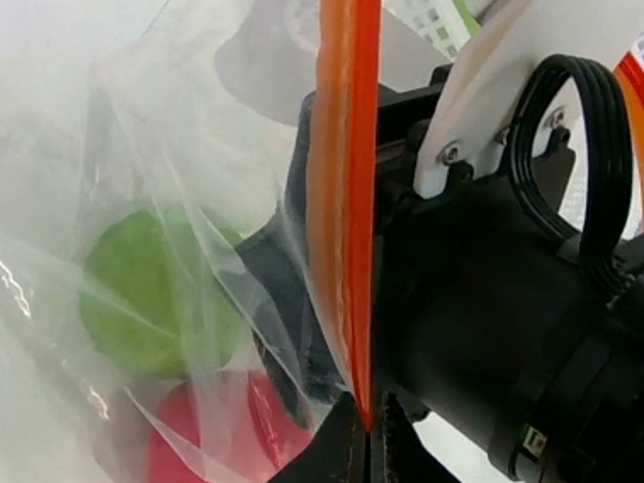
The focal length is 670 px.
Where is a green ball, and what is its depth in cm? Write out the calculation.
Pixel: (157, 313)
Edge pixels: (110, 228), (192, 373)
Apparent size = √((192 − 110)² + (373 − 228)²) = 167 px
True size ≈ 7.6 cm
Depth = focal length × true size / apparent size = 670 × 7.6 / 167 = 30.5 cm
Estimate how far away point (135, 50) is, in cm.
32.5
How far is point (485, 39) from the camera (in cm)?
12.2
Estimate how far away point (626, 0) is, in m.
0.128
